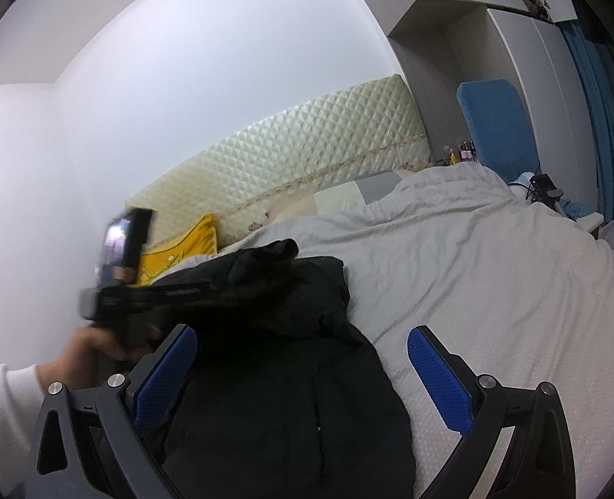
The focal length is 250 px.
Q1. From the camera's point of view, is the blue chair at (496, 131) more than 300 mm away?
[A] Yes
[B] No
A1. A

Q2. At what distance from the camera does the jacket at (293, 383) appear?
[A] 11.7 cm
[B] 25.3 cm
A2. B

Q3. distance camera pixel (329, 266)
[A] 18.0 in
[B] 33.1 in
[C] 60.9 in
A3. A

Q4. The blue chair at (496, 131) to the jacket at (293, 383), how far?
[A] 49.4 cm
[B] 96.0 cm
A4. B

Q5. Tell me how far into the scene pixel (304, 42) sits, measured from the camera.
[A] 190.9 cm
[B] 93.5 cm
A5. B

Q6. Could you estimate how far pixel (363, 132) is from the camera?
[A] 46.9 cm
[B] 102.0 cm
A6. B

